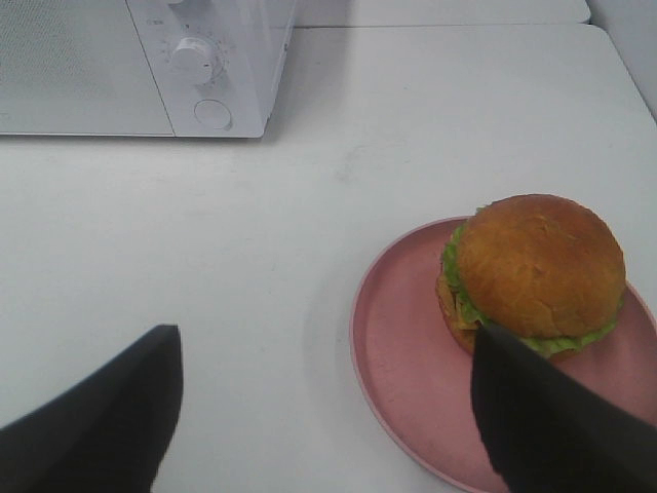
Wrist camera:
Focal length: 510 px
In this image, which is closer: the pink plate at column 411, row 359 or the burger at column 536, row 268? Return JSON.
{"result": "burger"}

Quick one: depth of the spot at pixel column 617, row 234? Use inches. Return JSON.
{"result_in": 17.4}

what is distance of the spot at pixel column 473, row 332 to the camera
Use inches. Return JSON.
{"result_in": 13.6}

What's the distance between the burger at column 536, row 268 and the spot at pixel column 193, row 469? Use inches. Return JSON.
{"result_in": 9.9}

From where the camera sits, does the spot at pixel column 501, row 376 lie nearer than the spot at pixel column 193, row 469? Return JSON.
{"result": true}

